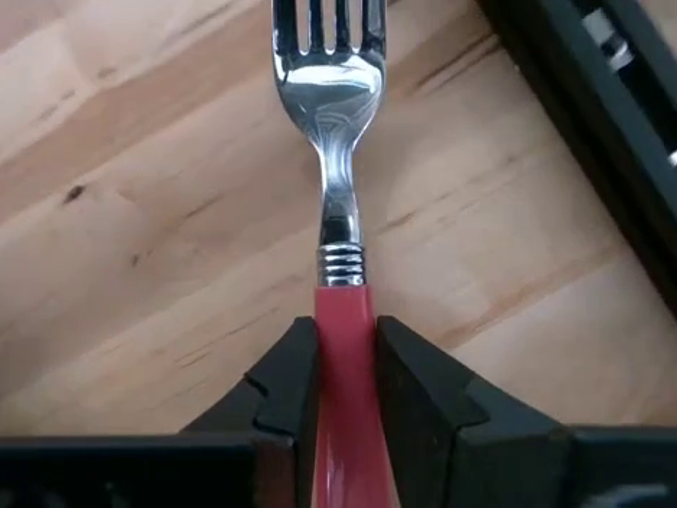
Does the photo show a pink-handled fork? (Y/N)

Y

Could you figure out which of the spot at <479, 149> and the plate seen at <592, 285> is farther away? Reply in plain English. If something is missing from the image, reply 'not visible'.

not visible

